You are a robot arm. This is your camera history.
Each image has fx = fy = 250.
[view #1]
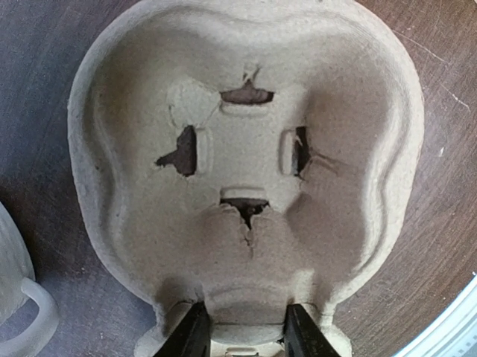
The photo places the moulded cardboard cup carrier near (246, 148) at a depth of 4.0 inches.
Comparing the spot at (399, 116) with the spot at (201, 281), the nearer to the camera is the spot at (399, 116).
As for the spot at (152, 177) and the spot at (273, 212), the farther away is the spot at (273, 212).
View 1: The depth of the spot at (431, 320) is 5.7 inches.
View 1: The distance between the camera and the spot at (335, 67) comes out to 2.7 inches.
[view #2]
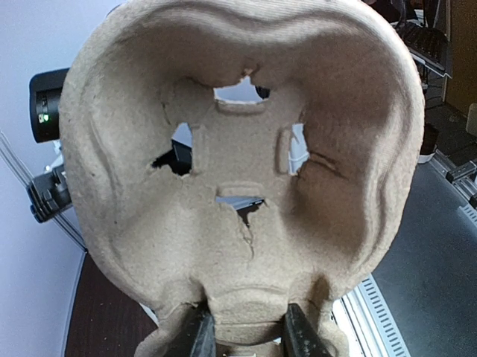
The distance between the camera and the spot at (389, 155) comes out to 2.6 inches.
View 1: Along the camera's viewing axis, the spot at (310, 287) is 3.4 inches out.
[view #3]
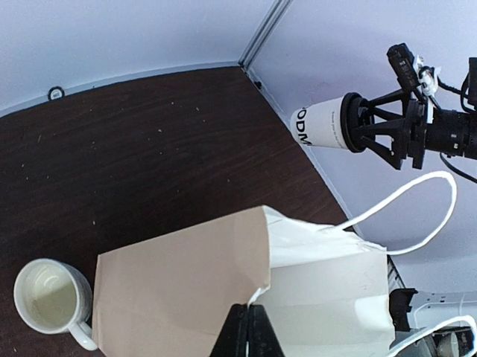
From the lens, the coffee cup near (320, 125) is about 13.7 inches away.
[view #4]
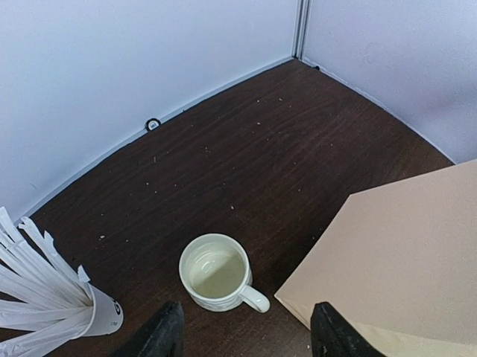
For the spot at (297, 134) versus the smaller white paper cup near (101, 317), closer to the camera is the smaller white paper cup near (101, 317).
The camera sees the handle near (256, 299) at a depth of 11.4 inches.
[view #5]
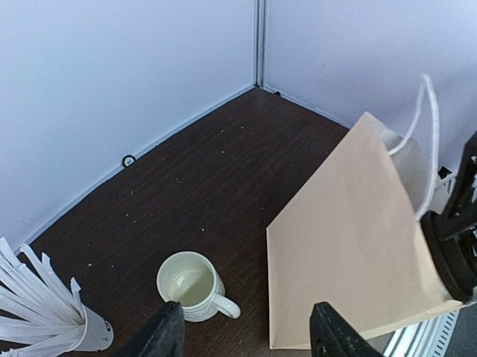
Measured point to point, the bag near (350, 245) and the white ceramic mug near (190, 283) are 11.4 inches apart.
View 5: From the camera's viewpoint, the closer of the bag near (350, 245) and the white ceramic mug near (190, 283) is the bag.
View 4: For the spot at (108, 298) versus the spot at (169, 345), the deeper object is the spot at (108, 298).
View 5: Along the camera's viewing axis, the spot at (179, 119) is 28.2 inches out.
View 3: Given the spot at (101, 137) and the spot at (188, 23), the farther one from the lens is the spot at (188, 23).
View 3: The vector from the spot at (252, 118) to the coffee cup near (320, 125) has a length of 11.4 inches.
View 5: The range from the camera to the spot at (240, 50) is 29.4 inches.
